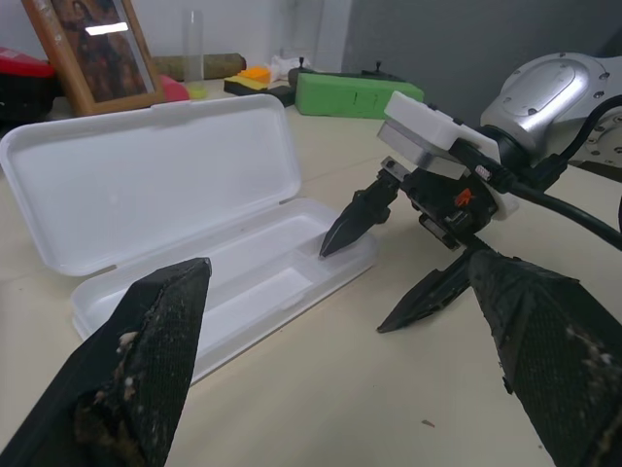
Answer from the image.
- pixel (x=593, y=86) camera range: 9 in
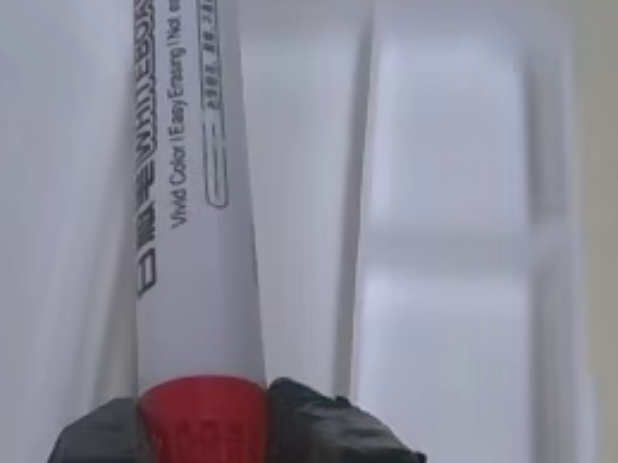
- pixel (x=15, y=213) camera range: 7 in
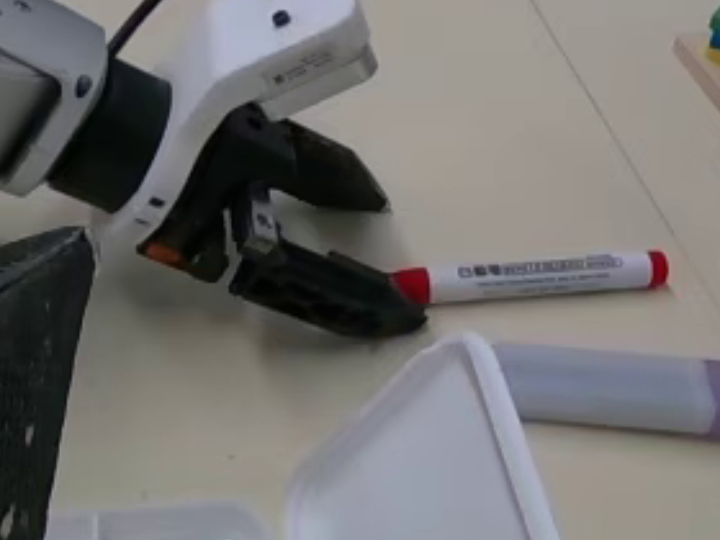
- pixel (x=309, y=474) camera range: 12 in
